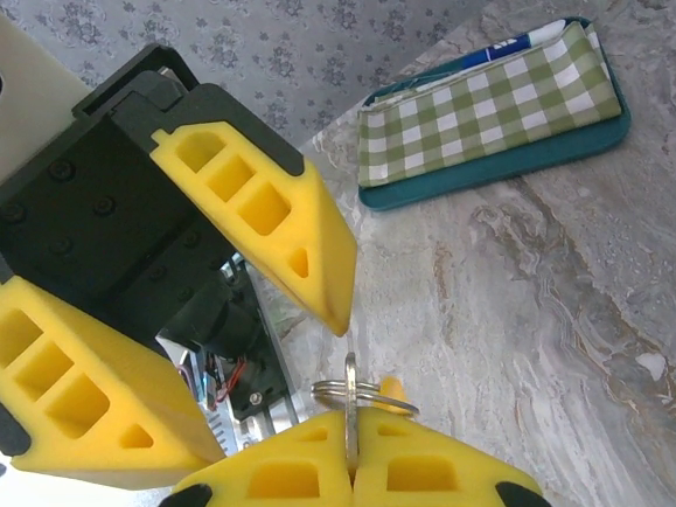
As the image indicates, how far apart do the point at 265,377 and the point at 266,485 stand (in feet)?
1.526

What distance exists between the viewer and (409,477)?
0.234 feet

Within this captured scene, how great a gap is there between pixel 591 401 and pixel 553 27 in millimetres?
449

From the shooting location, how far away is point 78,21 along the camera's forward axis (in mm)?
559

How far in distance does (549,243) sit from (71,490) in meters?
0.655

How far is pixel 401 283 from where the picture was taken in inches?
19.79

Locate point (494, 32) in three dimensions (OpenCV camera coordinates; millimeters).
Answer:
(220, -311, 636)

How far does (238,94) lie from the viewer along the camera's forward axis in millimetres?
689

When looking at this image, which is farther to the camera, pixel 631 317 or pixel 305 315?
pixel 305 315

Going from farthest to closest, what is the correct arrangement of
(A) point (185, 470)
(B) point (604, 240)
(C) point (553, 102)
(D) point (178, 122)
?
(C) point (553, 102), (B) point (604, 240), (D) point (178, 122), (A) point (185, 470)

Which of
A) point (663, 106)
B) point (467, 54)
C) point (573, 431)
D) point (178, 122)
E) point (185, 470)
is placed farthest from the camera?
point (467, 54)

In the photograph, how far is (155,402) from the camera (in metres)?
0.101

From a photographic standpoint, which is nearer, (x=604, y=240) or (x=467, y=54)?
(x=604, y=240)

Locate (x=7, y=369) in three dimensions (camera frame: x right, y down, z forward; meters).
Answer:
(-0.071, 0.025, 0.098)

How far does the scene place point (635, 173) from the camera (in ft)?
1.426

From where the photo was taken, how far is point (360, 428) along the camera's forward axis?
79 mm

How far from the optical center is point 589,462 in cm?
34.0

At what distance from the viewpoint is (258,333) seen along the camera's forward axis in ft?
1.815

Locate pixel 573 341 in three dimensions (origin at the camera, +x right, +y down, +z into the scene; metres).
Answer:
(0.204, 0.076, 0.387)

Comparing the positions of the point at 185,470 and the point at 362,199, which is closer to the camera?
the point at 185,470

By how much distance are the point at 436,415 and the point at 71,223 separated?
1.191 ft

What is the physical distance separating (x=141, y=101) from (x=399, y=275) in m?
0.410
